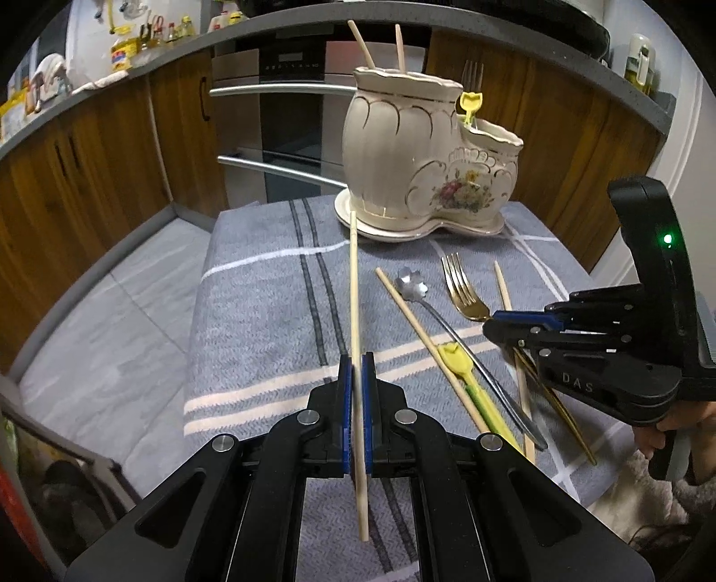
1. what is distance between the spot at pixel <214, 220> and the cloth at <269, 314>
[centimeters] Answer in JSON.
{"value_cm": 97.1}
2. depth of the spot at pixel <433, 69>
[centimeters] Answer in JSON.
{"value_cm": 33.5}
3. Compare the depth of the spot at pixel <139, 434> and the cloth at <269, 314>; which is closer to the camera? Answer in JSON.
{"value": "cloth at <269, 314>"}
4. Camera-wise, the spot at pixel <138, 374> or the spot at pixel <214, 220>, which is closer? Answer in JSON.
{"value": "spot at pixel <138, 374>"}
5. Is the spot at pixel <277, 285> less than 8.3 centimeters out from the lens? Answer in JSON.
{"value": false}
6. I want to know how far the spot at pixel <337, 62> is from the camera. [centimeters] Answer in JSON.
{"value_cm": 38.9}
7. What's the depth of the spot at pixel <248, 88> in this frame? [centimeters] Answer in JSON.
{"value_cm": 45.5}
